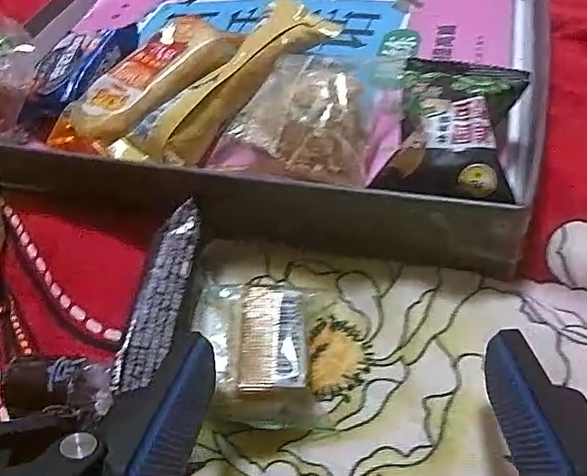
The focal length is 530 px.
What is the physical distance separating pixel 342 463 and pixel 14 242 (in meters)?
0.170

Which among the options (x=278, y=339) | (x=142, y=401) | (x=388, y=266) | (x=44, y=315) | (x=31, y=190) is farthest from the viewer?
(x=31, y=190)

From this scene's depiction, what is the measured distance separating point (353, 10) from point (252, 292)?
0.629 ft

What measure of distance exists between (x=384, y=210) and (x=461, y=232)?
0.024 metres

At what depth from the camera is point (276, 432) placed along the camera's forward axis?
14.2 centimetres

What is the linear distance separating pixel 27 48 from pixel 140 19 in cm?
9.7

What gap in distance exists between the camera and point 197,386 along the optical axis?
0.110 m

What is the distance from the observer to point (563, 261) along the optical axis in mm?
154

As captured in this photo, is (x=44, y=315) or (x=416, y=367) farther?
(x=44, y=315)

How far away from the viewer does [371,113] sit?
192 mm

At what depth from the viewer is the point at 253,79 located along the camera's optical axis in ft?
0.700

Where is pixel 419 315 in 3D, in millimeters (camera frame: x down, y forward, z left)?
(24, 156, -38)

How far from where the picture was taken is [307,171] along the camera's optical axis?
0.180 meters

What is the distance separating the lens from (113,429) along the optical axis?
87 millimetres

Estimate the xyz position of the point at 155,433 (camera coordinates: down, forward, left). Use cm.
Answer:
(3.5, 8.7, 2.5)

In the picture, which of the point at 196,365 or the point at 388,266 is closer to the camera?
the point at 196,365

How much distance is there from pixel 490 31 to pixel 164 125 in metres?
0.164

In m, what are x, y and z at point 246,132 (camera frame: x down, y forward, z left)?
(-0.038, 0.189, 0.018)

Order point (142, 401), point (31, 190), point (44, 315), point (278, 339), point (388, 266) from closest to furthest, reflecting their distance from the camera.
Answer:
point (142, 401)
point (278, 339)
point (388, 266)
point (44, 315)
point (31, 190)

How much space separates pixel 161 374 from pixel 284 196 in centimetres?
7.8

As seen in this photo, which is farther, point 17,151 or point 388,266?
point 17,151

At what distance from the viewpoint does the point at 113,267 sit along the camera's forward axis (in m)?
0.194

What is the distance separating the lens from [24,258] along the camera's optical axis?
0.679ft
